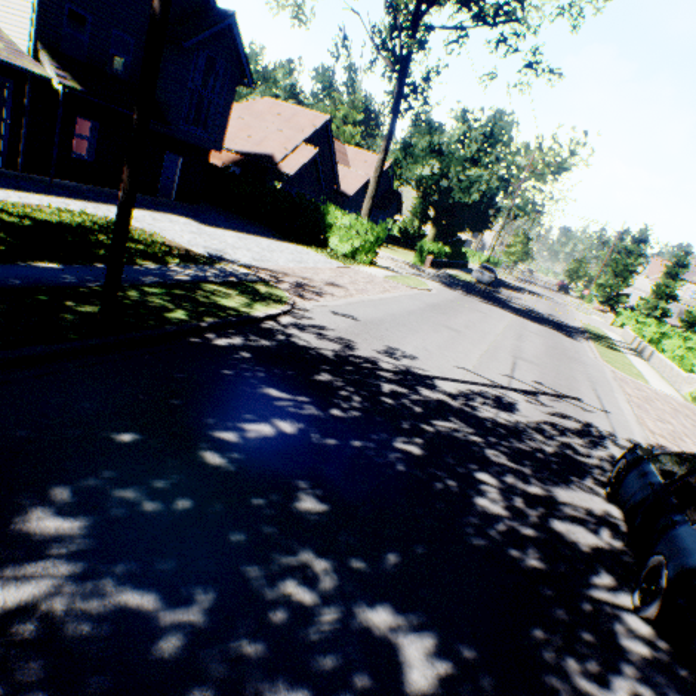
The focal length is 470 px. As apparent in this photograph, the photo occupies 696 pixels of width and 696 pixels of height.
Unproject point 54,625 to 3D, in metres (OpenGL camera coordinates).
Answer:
(-1.91, -1.81, -3.01)

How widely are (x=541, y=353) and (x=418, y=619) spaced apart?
16.6 m

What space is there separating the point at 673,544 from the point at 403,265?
1184 inches

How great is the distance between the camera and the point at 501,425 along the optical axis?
31.1ft

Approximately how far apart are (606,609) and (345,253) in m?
23.2

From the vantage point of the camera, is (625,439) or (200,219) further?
(200,219)

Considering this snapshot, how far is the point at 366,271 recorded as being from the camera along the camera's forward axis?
2371 centimetres

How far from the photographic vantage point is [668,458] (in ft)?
21.9

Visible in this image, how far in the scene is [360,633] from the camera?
12.3 feet

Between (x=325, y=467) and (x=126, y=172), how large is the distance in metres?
4.95

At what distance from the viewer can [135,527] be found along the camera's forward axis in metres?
3.98

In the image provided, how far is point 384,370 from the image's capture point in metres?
10.2

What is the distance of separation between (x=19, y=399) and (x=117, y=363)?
157cm

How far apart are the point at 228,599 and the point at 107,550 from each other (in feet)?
3.41

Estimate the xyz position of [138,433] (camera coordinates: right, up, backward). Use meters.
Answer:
(-2.35, -0.96, -5.25)

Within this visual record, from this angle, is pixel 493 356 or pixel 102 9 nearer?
pixel 493 356

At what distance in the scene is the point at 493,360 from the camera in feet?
48.6

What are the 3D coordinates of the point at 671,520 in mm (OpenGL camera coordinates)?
(3682, -1969, -5376)

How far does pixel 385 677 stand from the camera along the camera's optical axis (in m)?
3.45

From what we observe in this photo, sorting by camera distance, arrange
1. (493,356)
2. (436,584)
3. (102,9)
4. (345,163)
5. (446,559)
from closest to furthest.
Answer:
(436,584) → (446,559) → (493,356) → (102,9) → (345,163)

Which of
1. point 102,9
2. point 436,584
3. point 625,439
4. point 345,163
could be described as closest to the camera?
point 436,584

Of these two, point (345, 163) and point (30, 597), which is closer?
point (30, 597)

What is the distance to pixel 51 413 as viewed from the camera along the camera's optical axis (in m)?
5.06
